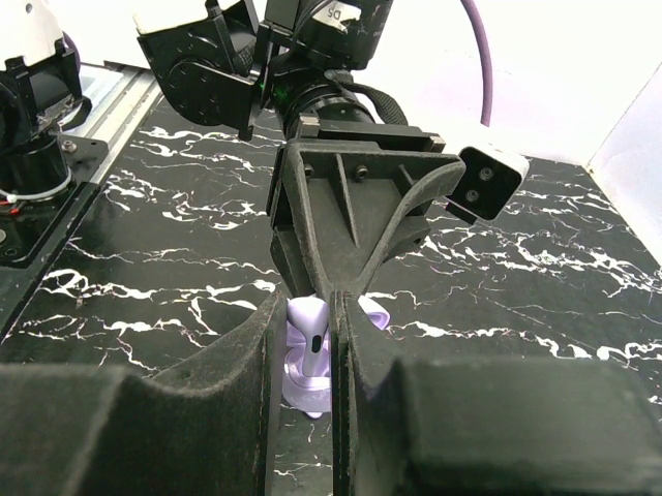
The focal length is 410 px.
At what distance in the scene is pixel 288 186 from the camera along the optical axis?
0.191 meters

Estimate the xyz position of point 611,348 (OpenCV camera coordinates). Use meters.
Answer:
(0.289, 0.100, 0.416)

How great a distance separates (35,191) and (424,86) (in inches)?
21.10

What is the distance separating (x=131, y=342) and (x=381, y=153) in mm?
246

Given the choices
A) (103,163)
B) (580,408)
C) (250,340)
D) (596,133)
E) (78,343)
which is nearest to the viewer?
(580,408)

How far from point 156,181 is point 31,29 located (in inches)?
7.23

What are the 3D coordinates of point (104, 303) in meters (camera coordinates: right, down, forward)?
(-0.189, 0.043, 0.337)

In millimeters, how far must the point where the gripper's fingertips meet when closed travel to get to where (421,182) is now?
92

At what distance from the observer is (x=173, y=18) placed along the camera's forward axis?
0.238 meters

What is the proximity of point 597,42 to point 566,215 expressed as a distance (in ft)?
0.865

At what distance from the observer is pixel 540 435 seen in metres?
0.031

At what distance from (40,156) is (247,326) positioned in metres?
0.369

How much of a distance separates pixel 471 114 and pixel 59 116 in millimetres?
574

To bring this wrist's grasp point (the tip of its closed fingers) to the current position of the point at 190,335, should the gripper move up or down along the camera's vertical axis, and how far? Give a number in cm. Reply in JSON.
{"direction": "down", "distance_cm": 5.2}

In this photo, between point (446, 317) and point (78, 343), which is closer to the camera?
point (78, 343)

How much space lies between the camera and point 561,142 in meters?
0.707

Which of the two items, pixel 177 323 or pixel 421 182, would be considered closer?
pixel 421 182

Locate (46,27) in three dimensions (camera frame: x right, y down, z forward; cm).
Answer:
(-21.8, -17.1, 30.7)

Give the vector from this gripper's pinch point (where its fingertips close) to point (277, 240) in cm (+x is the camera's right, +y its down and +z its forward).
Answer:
(-2.1, -2.3, 6.8)

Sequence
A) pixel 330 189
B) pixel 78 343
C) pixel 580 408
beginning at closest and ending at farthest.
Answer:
pixel 580 408 → pixel 330 189 → pixel 78 343

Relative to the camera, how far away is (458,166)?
0.220 metres

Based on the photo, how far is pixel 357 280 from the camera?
17.2 cm

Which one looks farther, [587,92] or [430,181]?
[587,92]

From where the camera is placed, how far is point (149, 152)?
493 millimetres

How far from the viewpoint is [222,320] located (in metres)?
0.348

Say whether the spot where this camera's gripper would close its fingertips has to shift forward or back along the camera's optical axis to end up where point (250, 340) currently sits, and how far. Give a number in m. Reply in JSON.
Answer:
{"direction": "back", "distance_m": 0.052}

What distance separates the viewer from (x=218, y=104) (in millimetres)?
267
